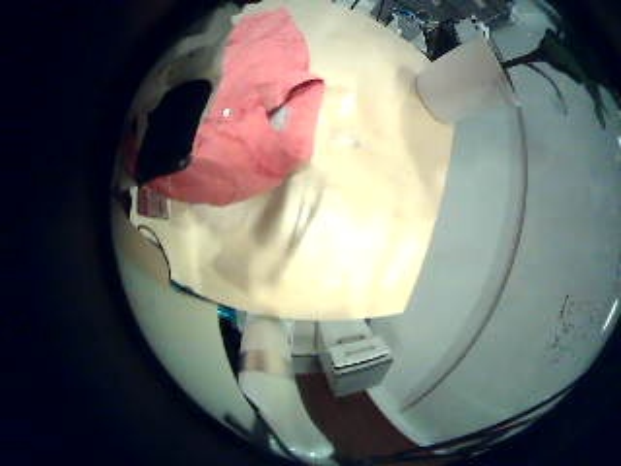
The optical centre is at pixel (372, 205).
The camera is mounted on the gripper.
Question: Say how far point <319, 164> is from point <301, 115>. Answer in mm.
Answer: 82 millimeters

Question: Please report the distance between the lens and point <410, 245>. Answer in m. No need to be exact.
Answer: 0.33 meters

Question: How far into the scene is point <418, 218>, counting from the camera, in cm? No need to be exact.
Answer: 34 centimeters

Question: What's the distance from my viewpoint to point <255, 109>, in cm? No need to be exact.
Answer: 14 centimeters

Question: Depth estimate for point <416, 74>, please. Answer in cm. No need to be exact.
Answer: 30 centimeters

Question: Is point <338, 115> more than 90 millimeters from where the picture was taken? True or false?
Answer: True

